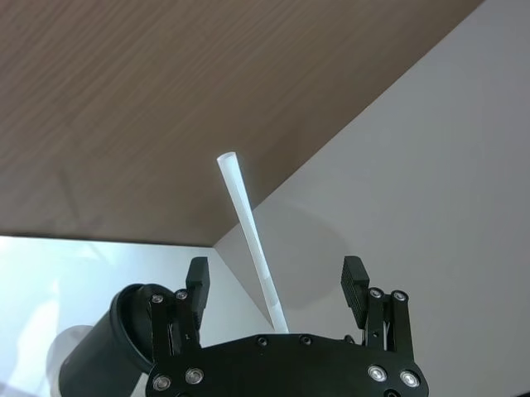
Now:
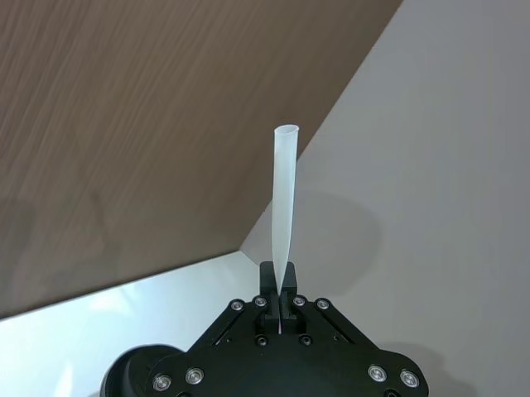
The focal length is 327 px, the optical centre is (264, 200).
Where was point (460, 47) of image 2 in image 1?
[445, 103]
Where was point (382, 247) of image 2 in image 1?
hidden
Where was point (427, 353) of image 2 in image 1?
hidden
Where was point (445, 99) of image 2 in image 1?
[427, 145]
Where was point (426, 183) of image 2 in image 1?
[401, 215]
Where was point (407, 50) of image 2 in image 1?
[401, 96]
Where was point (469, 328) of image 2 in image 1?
[422, 354]
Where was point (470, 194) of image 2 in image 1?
[438, 232]
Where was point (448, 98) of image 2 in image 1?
[430, 144]
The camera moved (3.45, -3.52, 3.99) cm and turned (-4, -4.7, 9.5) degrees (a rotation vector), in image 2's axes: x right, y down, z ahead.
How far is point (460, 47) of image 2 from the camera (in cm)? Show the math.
Match in image 1: (445, 103)
Lens distortion: small
Without the rotation = (445, 103) rotated by (4, 4.7, -9.5) degrees = (465, 39)
Parallax in y = 39 - 47 = -8 px, too small to triangulate
Estimated depth ≈ 60.3 cm
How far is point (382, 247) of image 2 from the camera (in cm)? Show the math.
Match in image 1: hidden, so can't triangulate
Estimated depth ≈ 68.6 cm
